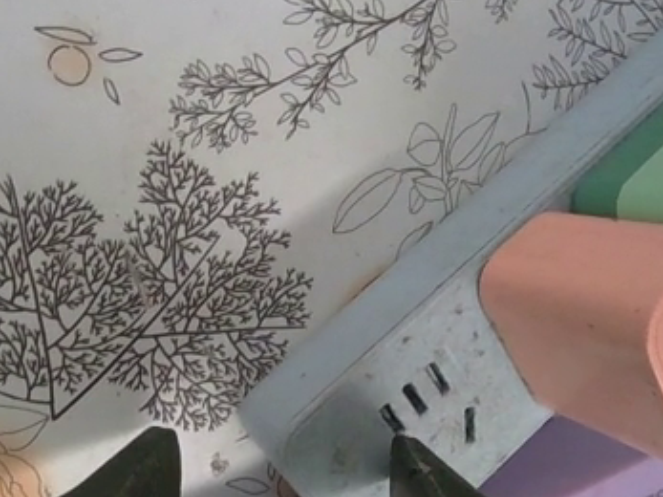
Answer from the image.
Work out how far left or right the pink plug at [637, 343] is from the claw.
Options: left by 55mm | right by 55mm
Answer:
right by 55mm
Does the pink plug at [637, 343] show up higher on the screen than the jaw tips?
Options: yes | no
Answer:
yes
